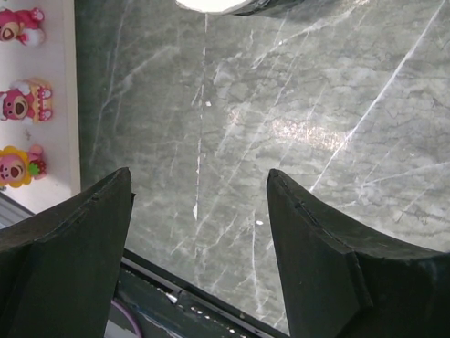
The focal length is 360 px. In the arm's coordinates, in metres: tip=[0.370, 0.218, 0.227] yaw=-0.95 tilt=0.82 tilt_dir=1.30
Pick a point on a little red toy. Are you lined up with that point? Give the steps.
Little red toy: at (2, 25)
Where the gripper would land if lowered vertically: (340, 101)
Gap right in the picture ≈ -0.325 m
Gap up in the picture ≈ 0.068 m
Picture right, in the arm's axes = (cos(yaw), sin(yaw)) = (cos(-0.95), sin(-0.95)) = (0.582, -0.813)
Picture up, in the arm's axes = (-sin(yaw), cos(yaw)) = (0.813, 0.582)
Move = gap right · picture right + gap up · picture up = -0.325 · (0.582, -0.813) + 0.068 · (0.813, 0.582) = (-0.134, 0.304) m
Goal = tip + move = (0.370, 0.218) + (-0.134, 0.304) = (0.236, 0.522) m
Distance to move = √((-0.134)² + 0.304²) = 0.332 m
Lined up (within 0.02 m)? 0.332 ≥ 0.02, so no
